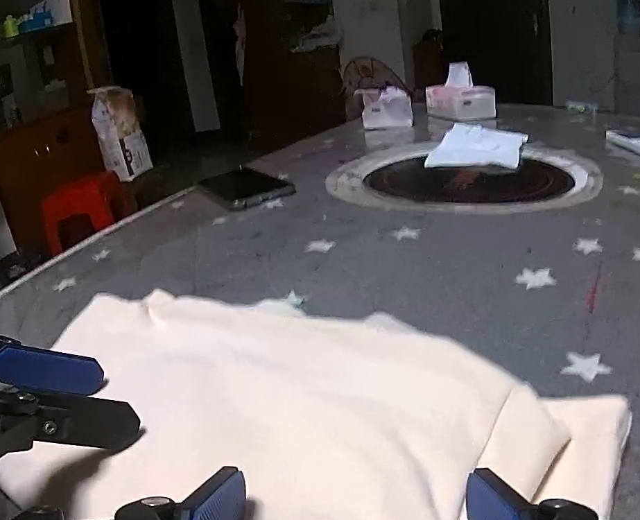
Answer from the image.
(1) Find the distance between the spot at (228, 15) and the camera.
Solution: 4.11 meters
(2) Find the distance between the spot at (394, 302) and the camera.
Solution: 0.30 meters
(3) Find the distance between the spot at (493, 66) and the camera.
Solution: 4.40 meters
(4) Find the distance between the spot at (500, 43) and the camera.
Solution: 4.31 meters
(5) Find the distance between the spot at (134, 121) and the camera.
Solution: 2.23 meters
